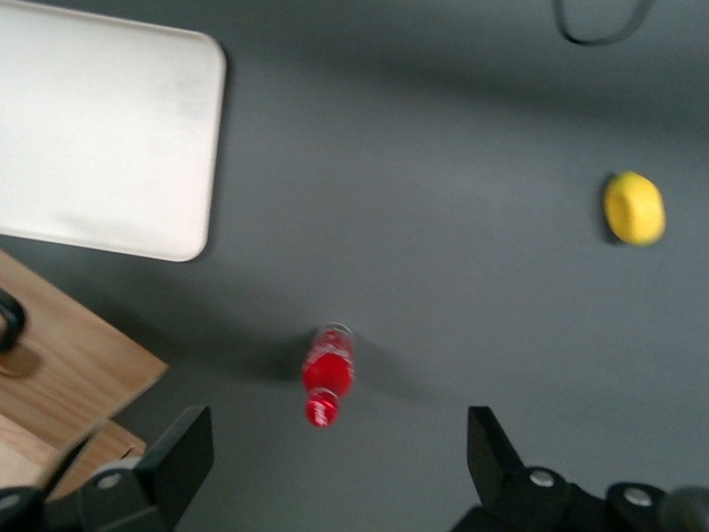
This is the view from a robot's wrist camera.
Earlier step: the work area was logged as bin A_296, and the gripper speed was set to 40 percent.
Q: Is the spot at (x=32, y=129) nearer the camera than the red bottle at (x=326, y=374), or is it the reverse? Use a full sentence.
A: Of the spot at (x=32, y=129) and the red bottle at (x=326, y=374), nearest the camera position is the red bottle at (x=326, y=374).
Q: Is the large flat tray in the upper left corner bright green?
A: No, the large flat tray in the upper left is white.
Q: How far away does the spot at (x=645, y=390) sit from the point where this was shot? [mm] Use a full sentence.
A: Looking through the camera, the spot at (x=645, y=390) is about 574 millimeters away.
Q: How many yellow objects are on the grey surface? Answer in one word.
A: One
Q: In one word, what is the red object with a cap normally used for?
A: Drinking
Q: Find the depth of the spot at (x=532, y=347). [mm] Use a full sentence.
A: Relative to the camera, the spot at (x=532, y=347) sits at a depth of 565 millimeters.
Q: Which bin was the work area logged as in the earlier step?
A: The work area was logged as bin A_296.
